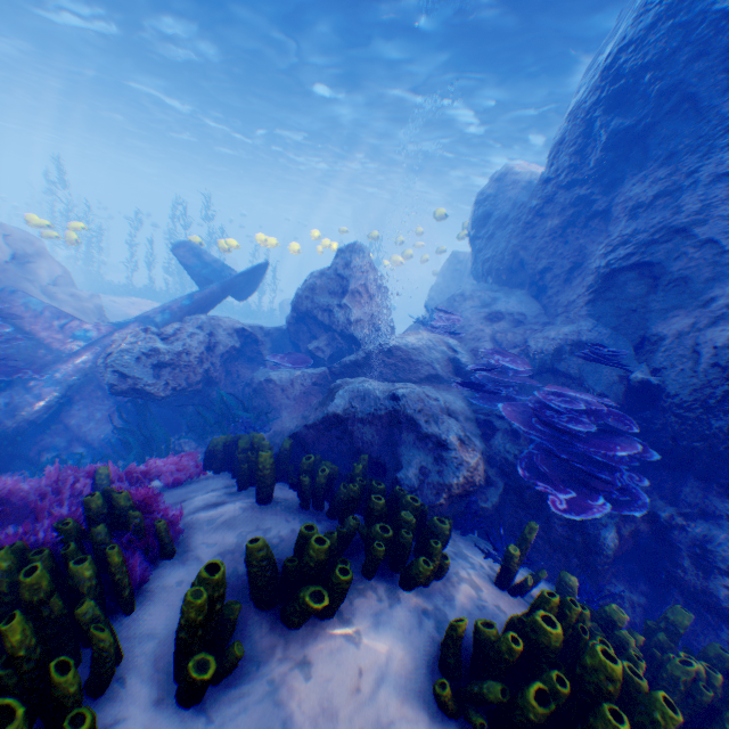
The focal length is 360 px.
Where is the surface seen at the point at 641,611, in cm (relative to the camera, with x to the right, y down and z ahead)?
(346, 308, 455)

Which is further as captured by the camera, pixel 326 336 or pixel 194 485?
pixel 326 336

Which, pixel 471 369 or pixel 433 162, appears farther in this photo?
pixel 433 162

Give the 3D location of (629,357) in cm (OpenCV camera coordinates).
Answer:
(448, -13, 616)

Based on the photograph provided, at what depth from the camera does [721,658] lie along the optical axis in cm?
315

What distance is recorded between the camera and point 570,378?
6871 mm

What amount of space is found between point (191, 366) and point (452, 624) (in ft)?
22.6

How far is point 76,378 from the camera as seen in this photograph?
809cm

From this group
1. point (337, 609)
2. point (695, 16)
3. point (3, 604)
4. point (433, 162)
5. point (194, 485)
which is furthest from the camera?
point (433, 162)

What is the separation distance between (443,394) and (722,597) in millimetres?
3951

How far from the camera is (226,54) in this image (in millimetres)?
16047

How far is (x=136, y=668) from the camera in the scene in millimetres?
2270

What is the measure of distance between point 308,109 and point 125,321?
56.2 feet

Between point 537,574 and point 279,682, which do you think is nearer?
point 279,682

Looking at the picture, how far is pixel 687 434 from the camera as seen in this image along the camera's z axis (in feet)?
14.5

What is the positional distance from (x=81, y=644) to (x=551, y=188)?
35.1ft

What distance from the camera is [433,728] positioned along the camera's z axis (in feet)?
7.63

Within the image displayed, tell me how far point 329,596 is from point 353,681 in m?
0.53

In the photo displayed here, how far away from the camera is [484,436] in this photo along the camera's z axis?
5.85 m

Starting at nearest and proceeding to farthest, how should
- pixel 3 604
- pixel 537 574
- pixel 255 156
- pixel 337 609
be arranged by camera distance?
pixel 3 604 → pixel 337 609 → pixel 537 574 → pixel 255 156

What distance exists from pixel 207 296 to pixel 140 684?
410 inches

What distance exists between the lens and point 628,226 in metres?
6.71

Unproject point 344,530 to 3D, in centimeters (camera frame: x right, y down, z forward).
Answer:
(-19, 156, 342)
